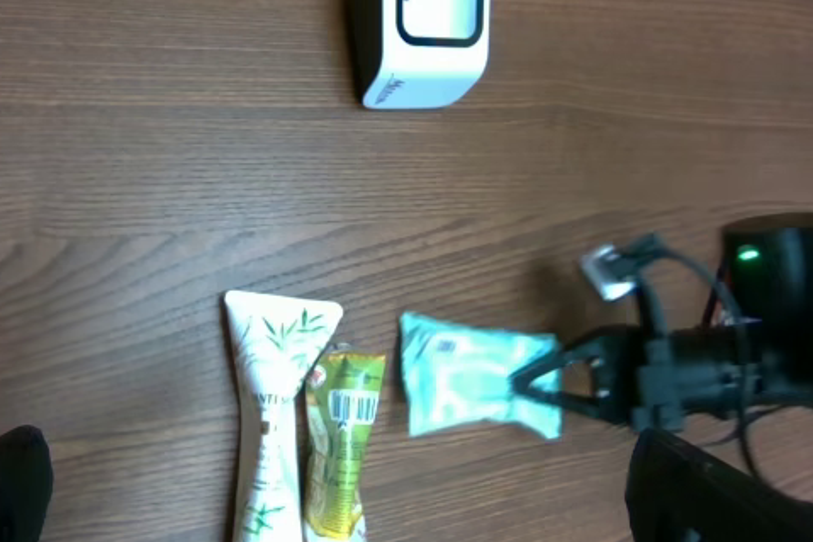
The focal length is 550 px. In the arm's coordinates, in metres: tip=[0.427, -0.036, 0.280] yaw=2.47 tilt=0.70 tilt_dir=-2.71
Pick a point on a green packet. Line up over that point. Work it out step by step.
Green packet: at (345, 379)
Where the gripper would land: (169, 377)
Gap right in the image ≈ 0.103 m
Gap up in the image ≈ 0.002 m
Image right, in the arm's axes = (cos(yaw), sin(yaw)) = (cos(2.47), sin(2.47)) = (-0.783, 0.622)
Image up, in the arm's axes = (-sin(yaw), cos(yaw)) = (-0.622, -0.783)
Move = gap right · image right + gap up · image up = 0.103 · (-0.783, 0.622) + 0.002 · (-0.622, -0.783) = (-0.082, 0.062) m
Goal = tip + move = (0.427, -0.036) + (-0.082, 0.062) = (0.345, 0.026) m
Length of the move = √((-0.082)² + 0.062²) = 0.103 m
Lined up before moving (within 0.02 m)? 0.103 ≥ 0.02, so no
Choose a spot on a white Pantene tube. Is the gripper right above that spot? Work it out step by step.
White Pantene tube: at (280, 327)
Where the gripper would land: (169, 377)
Gap right in the image ≈ 0.067 m
Gap up in the image ≈ 0.034 m
Image right, in the arm's axes = (cos(yaw), sin(yaw)) = (cos(2.47), sin(2.47)) = (-0.783, 0.622)
Image up, in the arm's axes = (-sin(yaw), cos(yaw)) = (-0.622, -0.783)
Move = gap right · image right + gap up · image up = 0.067 · (-0.783, 0.622) + 0.034 · (-0.622, -0.783) = (-0.074, 0.015) m
Goal = tip + move = (0.427, -0.036) + (-0.074, 0.015) = (0.353, -0.021) m
Length of the move = √((-0.074)² + 0.015²) = 0.076 m
Lined up (within 0.02 m)? 0.076 ≥ 0.02, so no
